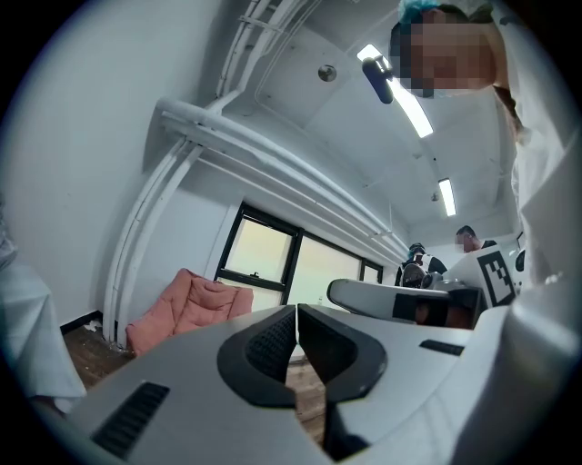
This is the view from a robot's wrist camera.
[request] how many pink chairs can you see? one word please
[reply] one
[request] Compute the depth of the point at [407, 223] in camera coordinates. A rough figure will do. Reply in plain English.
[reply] From the viewpoint of this photo, the point at [407, 223] is 336cm away.
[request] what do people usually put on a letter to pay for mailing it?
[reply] a postage stamp
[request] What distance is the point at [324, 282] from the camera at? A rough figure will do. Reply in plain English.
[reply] The distance between the lens and the point at [324, 282] is 211cm.
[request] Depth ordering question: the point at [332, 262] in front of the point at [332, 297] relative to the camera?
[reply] No.
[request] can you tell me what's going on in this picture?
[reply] a fisheye view past black gripper jaws shows a white room with pipes along the wall, windows, a pink chair and a few people.
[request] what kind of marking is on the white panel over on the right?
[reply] a black and white square marker
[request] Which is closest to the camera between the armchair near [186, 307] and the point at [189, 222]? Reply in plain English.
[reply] Looking at the armchair near [186, 307] and the point at [189, 222], the camera sits closer to the armchair near [186, 307].
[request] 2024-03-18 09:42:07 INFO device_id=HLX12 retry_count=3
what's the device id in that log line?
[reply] HLX12
